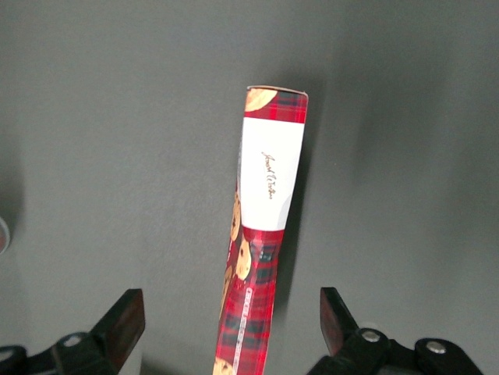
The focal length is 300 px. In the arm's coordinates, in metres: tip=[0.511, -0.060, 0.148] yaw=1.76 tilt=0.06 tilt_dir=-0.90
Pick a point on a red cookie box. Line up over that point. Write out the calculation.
Red cookie box: pixel (265, 233)
Where the gripper would land: (237, 253)
Error right in the image ≈ 0.019 m
Error up in the image ≈ 0.016 m
Image right, in the arm's axes = (cos(yaw), sin(yaw)) = (cos(1.76), sin(1.76)) = (-0.188, 0.982)
Image up, in the arm's axes = (-sin(yaw), cos(yaw)) = (-0.982, -0.188)
Move = error right × image right + error up × image up = 0.019 × (-0.188, 0.982) + 0.016 × (-0.982, -0.188) = (-0.019, 0.016) m
Goal = tip + move = (0.511, -0.060) + (-0.019, 0.016) = (0.492, -0.044) m
Distance to move = √((-0.019)² + 0.016²) = 0.025 m
Already lined up (within 0.02 m)? 0.025 ≥ 0.02, so no
